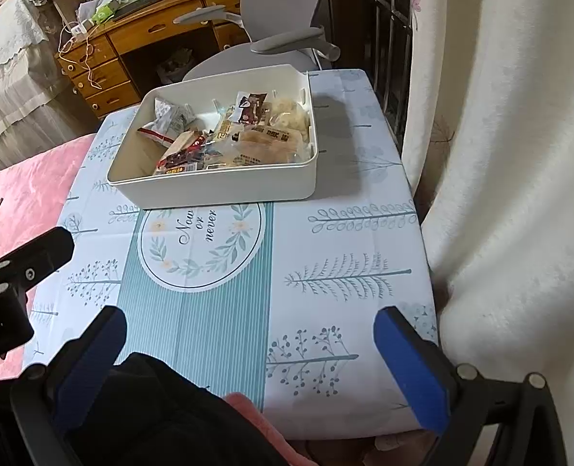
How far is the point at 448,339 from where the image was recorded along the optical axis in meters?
0.29

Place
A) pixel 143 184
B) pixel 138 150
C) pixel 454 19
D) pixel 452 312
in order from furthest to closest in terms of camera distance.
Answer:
pixel 138 150
pixel 143 184
pixel 452 312
pixel 454 19

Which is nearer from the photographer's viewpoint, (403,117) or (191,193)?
(191,193)

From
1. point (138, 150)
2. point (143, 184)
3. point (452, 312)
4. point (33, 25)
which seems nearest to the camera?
point (452, 312)

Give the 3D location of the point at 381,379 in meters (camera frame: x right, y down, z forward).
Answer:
(0.110, 0.163, 0.294)

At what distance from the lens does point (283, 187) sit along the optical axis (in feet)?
1.25

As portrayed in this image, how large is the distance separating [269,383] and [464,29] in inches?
17.21

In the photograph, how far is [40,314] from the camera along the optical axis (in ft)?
1.21

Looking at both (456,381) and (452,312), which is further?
(452,312)

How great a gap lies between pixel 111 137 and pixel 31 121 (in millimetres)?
1219

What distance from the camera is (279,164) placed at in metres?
0.34

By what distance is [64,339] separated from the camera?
13.59 inches

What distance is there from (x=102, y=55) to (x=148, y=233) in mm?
1217

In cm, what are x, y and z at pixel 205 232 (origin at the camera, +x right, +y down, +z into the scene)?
(-11.5, 0.0, 40.9)

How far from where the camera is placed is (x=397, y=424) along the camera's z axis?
26.5 cm

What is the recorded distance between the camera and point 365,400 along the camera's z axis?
0.932ft

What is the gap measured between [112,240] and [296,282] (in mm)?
307

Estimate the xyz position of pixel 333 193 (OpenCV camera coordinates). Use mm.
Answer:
(66, -56, 417)

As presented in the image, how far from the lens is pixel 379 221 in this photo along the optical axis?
1.271 feet

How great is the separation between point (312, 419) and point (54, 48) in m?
1.84

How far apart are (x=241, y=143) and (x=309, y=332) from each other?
0.808 ft

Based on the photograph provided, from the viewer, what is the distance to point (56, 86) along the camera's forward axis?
3.494 feet
